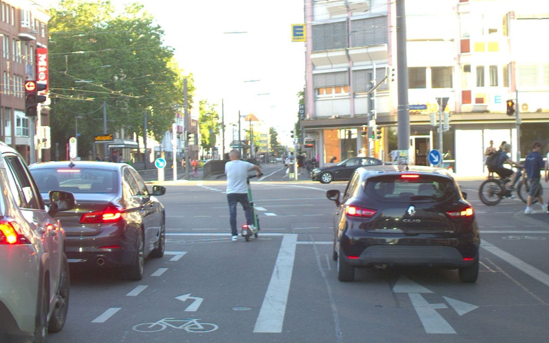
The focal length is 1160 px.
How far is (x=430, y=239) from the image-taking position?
13.8 meters

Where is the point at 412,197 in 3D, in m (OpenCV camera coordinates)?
(1.64, 0.31, 13.93)

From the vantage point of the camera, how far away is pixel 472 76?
247 ft

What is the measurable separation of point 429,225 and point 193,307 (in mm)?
3225

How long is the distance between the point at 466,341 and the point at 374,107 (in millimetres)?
61029

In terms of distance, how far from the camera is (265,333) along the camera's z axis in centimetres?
1047

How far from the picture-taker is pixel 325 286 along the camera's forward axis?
14.3 metres

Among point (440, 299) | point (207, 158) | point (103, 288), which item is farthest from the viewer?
point (207, 158)

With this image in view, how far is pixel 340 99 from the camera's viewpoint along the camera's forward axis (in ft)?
238

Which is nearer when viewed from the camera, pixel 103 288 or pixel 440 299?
pixel 440 299

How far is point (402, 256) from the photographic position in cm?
1384

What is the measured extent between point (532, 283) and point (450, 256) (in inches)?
65.3

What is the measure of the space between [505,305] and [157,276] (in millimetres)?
4849

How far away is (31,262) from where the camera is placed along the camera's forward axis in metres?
7.02

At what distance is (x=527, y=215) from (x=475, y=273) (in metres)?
15.9

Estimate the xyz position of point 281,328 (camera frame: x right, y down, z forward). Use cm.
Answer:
(7, 146, 1087)

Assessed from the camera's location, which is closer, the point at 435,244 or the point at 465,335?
the point at 465,335

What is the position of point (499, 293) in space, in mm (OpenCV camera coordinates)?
(2616, 1413, 13578)

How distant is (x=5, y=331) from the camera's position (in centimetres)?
671

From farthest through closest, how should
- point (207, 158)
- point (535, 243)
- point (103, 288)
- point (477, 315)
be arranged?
point (207, 158), point (535, 243), point (103, 288), point (477, 315)

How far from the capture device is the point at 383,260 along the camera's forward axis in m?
13.8

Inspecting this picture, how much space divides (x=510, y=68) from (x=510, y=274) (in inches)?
2154

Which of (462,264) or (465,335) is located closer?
(465,335)
